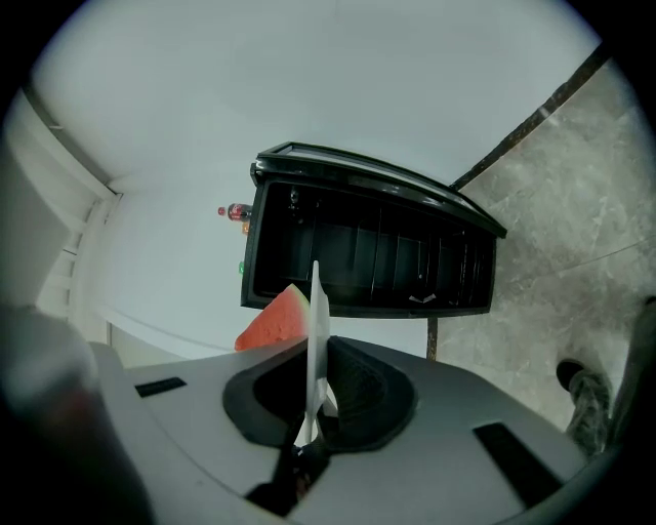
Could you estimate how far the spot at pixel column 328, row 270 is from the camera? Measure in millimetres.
It's roughly 681 millimetres from the lens.

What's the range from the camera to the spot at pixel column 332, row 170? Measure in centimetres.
35.3 centimetres.

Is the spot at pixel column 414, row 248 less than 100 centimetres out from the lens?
yes

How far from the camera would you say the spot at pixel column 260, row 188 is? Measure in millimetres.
Estimated at 376 millimetres.

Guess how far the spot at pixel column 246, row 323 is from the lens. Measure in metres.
It's 0.643 metres away.

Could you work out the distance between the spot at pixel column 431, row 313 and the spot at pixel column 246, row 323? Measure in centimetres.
75.5 centimetres or so.

